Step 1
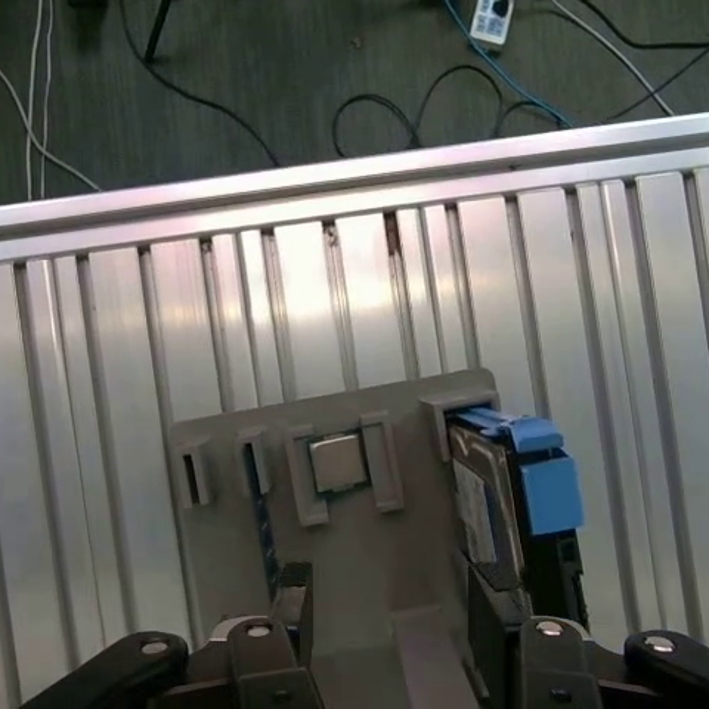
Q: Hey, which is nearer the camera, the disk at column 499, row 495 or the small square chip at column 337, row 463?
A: disk
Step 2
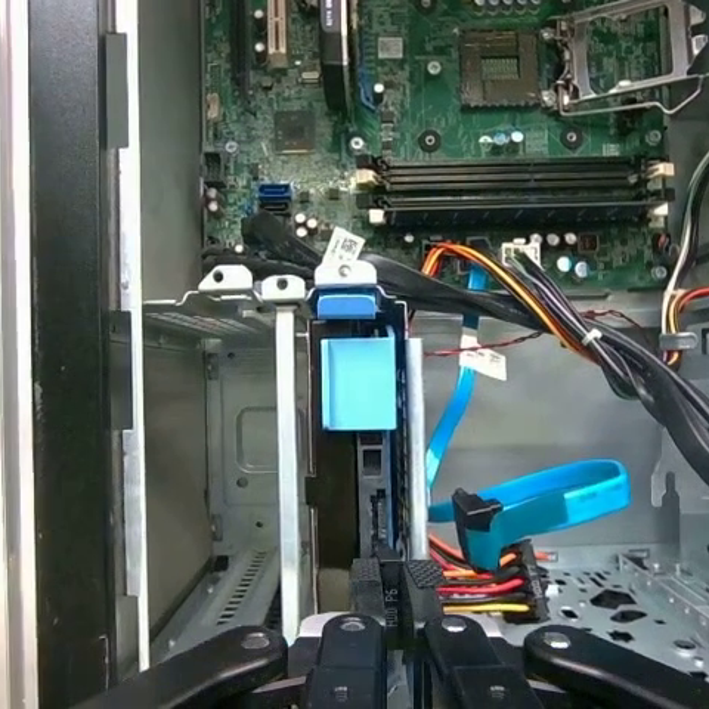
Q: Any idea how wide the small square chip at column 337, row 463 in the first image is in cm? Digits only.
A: 3.1
